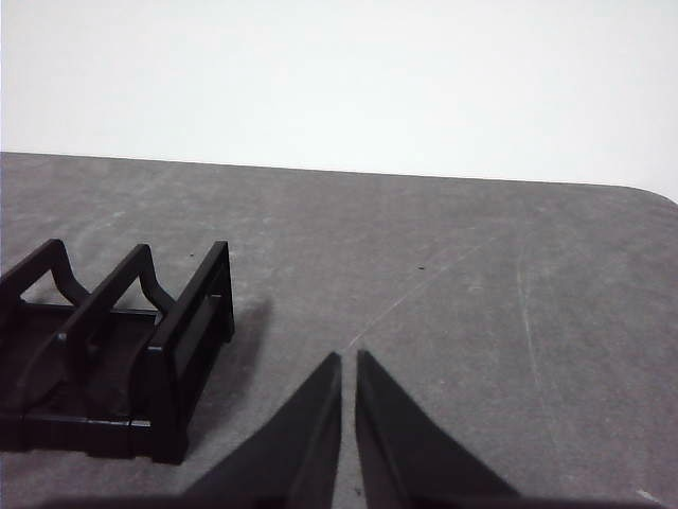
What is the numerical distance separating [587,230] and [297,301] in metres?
0.371

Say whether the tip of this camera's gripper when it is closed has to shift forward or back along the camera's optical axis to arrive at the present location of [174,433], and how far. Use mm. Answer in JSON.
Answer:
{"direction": "forward", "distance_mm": 129}

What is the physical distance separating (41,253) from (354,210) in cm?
35.3

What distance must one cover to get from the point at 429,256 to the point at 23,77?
63.7 cm

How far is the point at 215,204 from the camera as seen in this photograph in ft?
1.924

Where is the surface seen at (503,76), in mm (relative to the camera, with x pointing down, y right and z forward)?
(-243, 215, 662)

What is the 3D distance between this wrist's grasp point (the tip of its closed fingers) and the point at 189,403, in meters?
0.188

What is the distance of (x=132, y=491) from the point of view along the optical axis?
0.806 feet

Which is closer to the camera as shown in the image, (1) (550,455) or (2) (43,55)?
(1) (550,455)

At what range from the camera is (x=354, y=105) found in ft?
2.251

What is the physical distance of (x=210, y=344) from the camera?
320 mm

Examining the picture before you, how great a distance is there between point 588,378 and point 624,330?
80 mm

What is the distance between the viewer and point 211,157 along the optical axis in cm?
72.7

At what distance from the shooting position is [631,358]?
14.01 inches

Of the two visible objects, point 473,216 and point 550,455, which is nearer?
point 550,455

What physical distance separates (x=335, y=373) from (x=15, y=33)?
2.598 feet

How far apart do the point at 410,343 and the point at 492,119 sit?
44.6cm

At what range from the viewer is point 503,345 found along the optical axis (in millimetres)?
364

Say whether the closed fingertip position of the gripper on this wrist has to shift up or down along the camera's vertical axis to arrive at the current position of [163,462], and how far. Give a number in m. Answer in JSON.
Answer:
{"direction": "down", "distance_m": 0.085}

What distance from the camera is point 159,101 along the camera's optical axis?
2.277 feet

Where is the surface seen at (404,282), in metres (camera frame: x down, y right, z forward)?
(0.027, 0.053, 0.442)

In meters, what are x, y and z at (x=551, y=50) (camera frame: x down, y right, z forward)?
(-0.272, 0.274, 0.644)

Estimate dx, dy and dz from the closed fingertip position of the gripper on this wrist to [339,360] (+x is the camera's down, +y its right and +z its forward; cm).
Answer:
(-0.3, -0.3, -0.6)

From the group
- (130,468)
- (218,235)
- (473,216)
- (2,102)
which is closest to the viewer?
(130,468)

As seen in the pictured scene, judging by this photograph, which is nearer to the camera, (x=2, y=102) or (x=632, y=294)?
(x=632, y=294)

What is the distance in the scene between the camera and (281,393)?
311 mm

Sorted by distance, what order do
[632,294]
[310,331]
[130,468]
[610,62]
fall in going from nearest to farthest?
1. [130,468]
2. [310,331]
3. [632,294]
4. [610,62]
